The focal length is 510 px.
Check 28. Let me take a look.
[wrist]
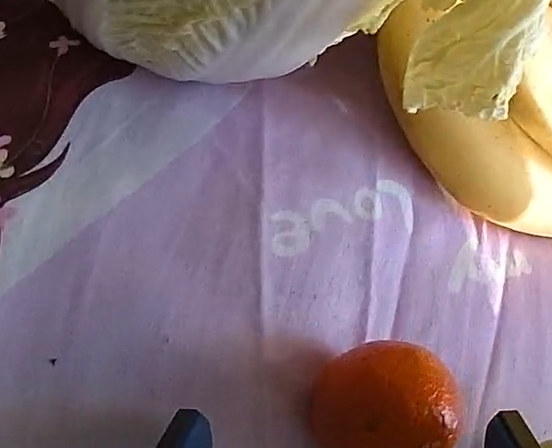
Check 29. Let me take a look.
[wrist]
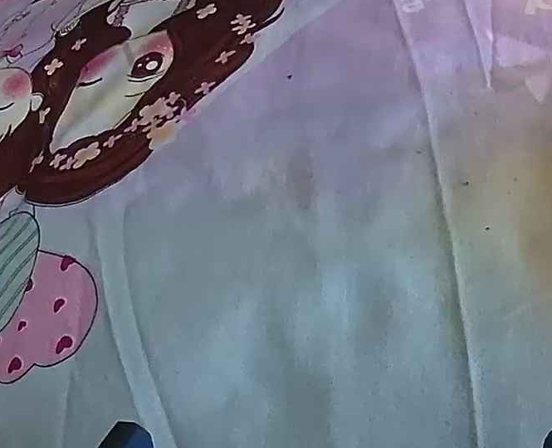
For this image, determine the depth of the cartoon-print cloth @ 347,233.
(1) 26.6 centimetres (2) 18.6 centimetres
2
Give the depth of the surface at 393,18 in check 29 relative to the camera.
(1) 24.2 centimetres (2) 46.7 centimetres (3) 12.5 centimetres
1
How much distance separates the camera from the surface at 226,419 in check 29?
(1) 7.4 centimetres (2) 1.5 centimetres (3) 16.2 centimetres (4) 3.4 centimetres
3
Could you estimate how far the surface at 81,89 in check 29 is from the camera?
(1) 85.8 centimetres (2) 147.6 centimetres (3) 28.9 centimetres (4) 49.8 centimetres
3
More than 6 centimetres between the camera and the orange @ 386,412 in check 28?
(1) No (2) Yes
2
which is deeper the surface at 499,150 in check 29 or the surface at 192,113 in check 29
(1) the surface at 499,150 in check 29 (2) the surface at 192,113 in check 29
2
